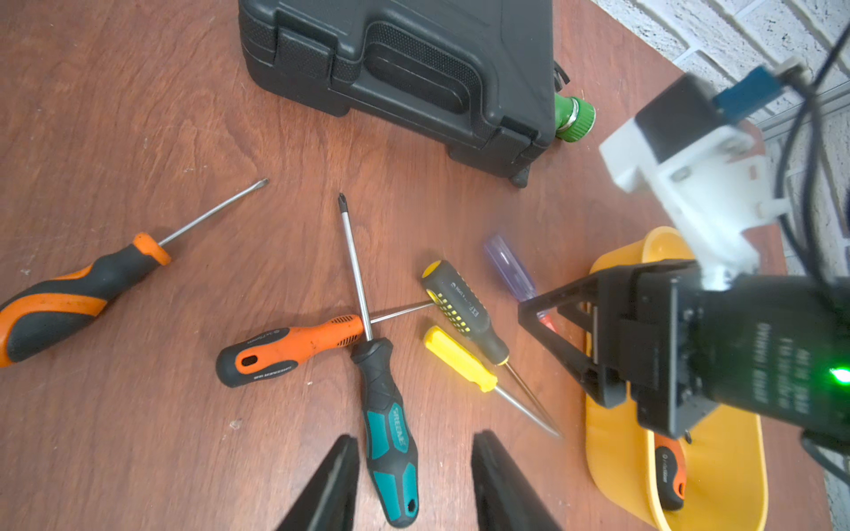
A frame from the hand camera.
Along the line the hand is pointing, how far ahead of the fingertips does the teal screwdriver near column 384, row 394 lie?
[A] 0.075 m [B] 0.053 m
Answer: A
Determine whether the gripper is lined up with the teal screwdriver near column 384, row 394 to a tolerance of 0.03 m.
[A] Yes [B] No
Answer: B
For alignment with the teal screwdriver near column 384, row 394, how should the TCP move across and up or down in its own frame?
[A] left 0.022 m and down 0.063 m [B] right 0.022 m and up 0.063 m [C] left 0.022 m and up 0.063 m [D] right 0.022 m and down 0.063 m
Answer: A
